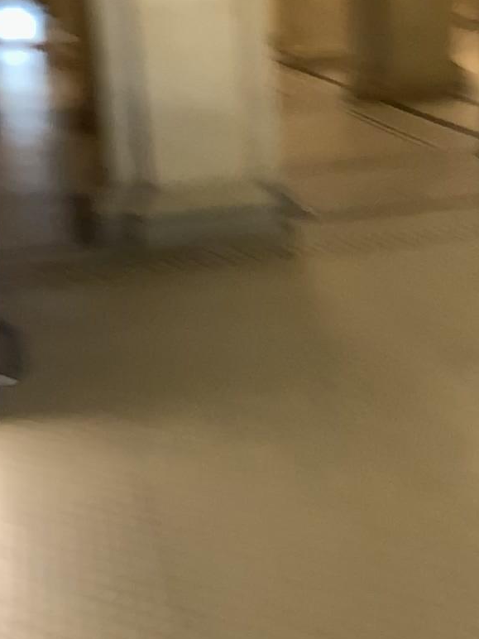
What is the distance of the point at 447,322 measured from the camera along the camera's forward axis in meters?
4.95

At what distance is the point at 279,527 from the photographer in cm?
335

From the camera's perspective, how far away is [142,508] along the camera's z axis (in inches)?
139

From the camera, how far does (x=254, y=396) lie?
4318 mm

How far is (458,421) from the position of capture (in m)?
3.96

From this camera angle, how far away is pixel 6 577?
3.22m

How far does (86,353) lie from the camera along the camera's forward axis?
4902 mm
